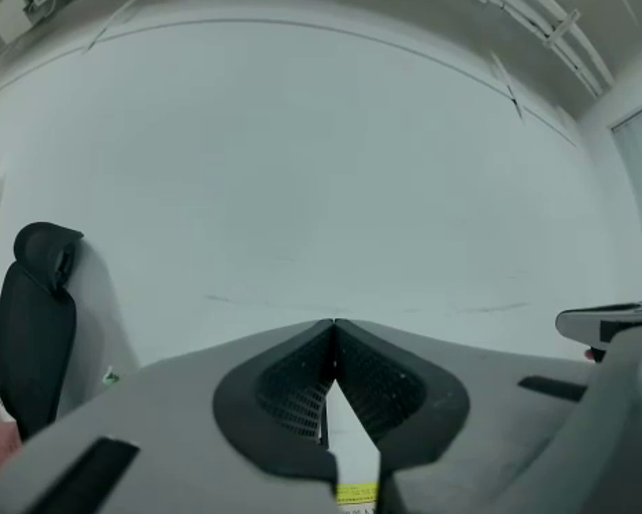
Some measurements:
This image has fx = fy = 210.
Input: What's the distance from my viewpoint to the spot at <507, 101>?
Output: About 68.9 centimetres.
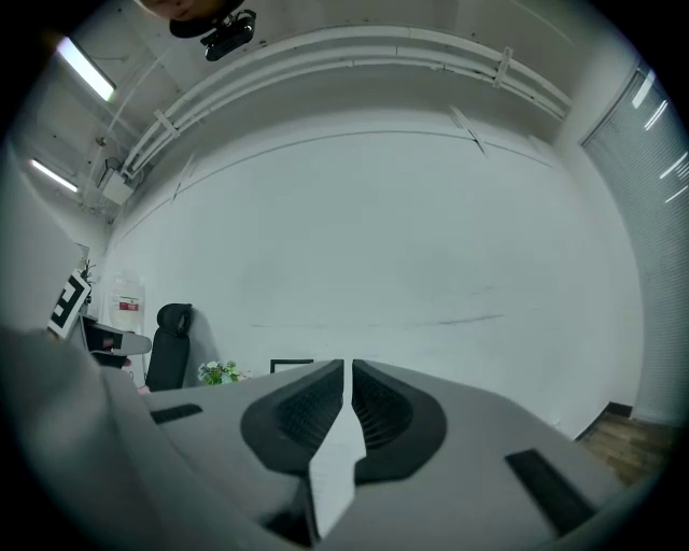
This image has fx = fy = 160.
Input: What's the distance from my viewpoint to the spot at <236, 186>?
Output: About 84.0 centimetres.
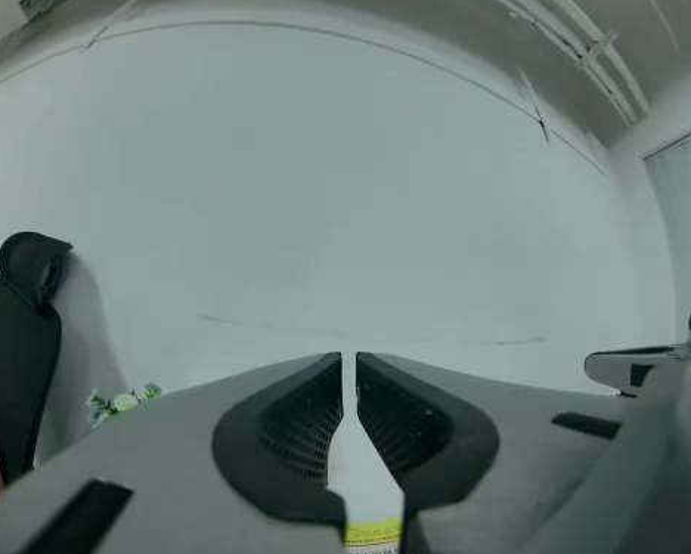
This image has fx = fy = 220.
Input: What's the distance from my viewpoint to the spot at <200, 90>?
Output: About 46.8 centimetres.
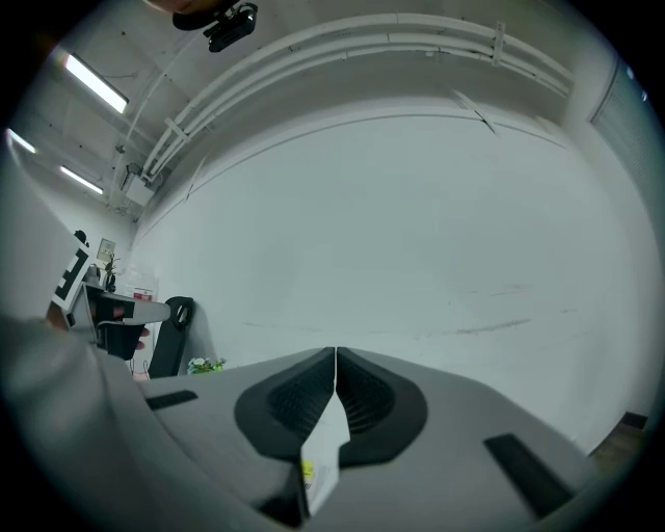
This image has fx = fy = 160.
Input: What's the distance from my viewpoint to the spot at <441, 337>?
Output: About 36.7 centimetres.
